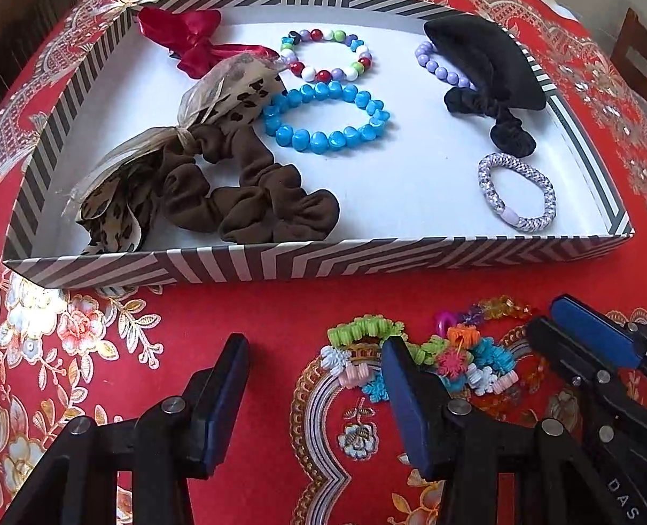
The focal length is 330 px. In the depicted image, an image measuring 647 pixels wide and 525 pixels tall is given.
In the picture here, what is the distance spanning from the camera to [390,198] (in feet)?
0.521

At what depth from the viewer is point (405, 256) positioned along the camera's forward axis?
0.121 m

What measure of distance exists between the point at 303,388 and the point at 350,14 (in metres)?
0.275

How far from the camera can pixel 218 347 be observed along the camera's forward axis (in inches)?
4.96

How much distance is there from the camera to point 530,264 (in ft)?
0.513

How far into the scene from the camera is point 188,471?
2.47 inches

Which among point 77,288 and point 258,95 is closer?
point 77,288

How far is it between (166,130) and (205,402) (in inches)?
4.43

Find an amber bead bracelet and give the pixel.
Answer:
(506, 310)

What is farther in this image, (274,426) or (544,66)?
(544,66)

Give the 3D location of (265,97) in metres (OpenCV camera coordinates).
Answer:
(-0.031, -0.091, 0.163)

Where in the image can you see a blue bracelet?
(327, 115)

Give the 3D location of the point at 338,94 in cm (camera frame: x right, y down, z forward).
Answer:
(1.0, -10.1, 18.0)

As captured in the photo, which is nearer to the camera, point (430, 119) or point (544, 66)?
point (430, 119)

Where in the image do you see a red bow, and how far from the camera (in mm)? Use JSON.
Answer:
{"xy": [191, 38], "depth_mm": 167}

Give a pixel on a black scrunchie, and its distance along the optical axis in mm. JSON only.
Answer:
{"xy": [490, 72], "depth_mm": 180}

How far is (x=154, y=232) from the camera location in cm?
13.3

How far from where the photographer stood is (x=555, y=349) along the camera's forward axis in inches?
4.54

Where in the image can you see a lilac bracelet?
(442, 64)

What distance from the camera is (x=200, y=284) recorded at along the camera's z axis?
5.29 inches

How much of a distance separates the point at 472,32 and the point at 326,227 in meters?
0.211

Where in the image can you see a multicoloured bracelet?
[324, 54]

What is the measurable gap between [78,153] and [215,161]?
88 millimetres
